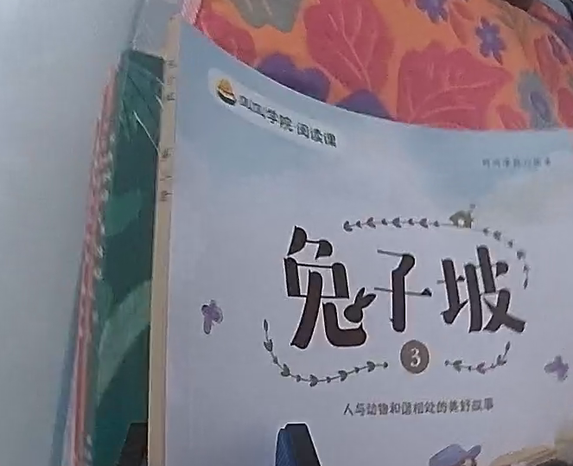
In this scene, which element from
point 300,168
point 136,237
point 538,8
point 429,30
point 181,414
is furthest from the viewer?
point 538,8

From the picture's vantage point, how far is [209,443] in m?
0.110

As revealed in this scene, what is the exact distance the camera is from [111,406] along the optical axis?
0.387 feet

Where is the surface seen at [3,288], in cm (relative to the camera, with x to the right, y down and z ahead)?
(-9.7, 1.7, 16.3)

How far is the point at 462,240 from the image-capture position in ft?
0.551

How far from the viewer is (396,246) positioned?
164 millimetres

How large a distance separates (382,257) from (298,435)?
6.9 centimetres

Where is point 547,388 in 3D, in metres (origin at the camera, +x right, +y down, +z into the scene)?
(0.084, 0.046, 0.148)

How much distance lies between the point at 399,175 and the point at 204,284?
83 mm

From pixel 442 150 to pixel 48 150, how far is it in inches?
5.65

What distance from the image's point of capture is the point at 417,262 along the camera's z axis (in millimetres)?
164

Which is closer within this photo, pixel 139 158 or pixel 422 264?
pixel 139 158

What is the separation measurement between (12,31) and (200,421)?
0.599ft

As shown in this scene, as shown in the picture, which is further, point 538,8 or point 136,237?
point 538,8

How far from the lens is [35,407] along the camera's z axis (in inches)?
6.10

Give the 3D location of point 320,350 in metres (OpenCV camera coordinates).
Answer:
(0.009, 0.032, 0.142)

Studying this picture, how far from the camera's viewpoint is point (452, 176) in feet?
0.580

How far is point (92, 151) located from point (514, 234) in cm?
15.5

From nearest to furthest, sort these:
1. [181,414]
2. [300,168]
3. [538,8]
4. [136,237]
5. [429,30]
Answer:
[181,414] → [136,237] → [300,168] → [429,30] → [538,8]

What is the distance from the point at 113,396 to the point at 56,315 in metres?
0.062

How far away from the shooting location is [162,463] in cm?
9.7

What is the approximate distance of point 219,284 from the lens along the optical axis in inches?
5.06

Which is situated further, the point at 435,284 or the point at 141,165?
the point at 435,284
